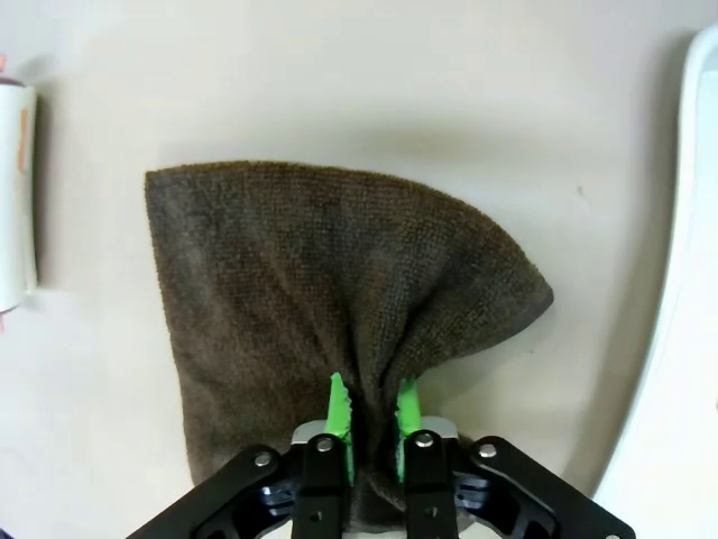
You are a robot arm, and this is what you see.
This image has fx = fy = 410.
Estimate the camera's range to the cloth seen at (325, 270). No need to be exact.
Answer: Around 13cm.
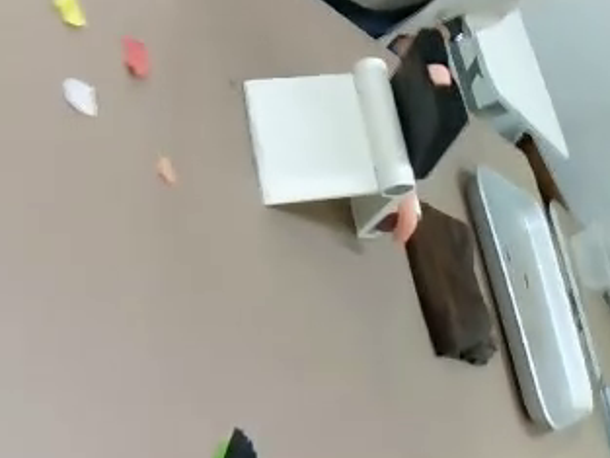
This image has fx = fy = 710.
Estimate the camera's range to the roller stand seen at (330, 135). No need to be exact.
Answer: Around 52cm.
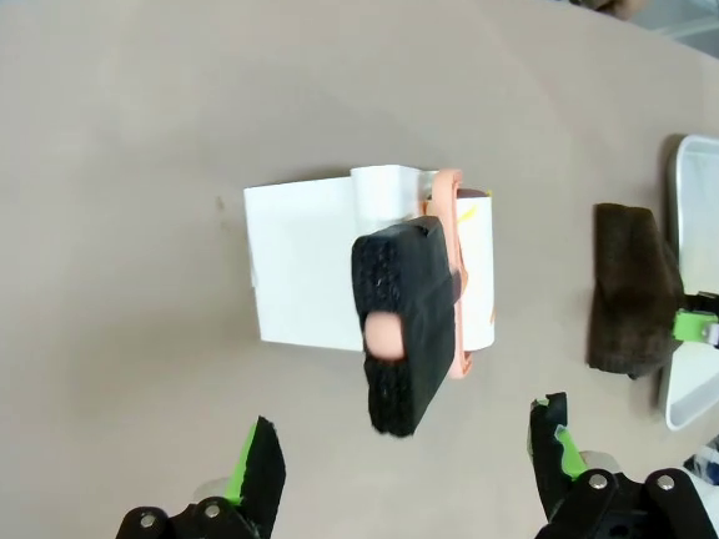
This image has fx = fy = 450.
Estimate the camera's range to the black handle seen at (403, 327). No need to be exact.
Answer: Around 16cm.
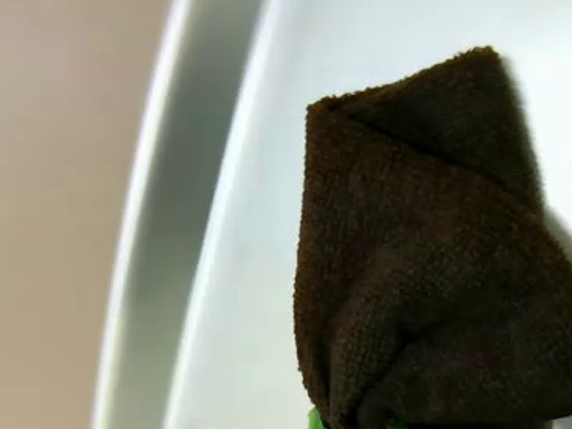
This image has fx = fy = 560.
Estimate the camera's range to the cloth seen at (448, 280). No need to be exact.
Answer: Around 12cm.
